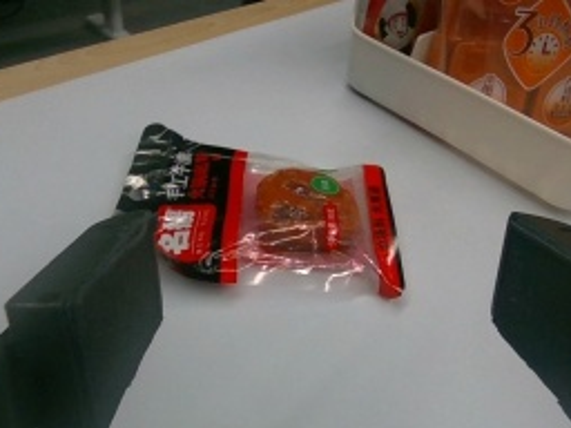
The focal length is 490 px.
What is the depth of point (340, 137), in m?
0.357
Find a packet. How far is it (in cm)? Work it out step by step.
Pixel: (266, 217)
Edge pixels: (124, 191), (396, 243)
Apparent size = sqrt((396 - 124)^2 + (243 - 191)^2) = 277 px
Actual size ≈ 15.5 cm
Distance from the camera = focal length * actual size / apparent size = 490 * 15.5 / 277 = 27.4 cm
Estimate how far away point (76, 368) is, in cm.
7.3
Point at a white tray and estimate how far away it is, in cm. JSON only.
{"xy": [567, 170], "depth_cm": 30.5}
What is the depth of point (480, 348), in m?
0.248
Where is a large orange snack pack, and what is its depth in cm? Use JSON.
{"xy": [527, 50], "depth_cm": 33.3}
